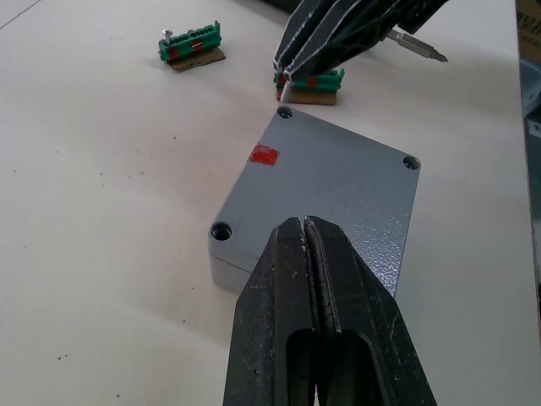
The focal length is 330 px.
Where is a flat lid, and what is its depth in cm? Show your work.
Position in the image: (338, 186)
Endpoints: (228, 194), (407, 230)
Size in the image = sqrt((407 - 228)^2 + (230 - 194)^2) = 183 px
Actual size: about 7.5 cm
Distance = focal length * actual size / size in the image = 330 * 7.5 / 183 = 13.5 cm
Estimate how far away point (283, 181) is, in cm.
14.1
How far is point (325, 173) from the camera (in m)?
0.146
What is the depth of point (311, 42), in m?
0.126
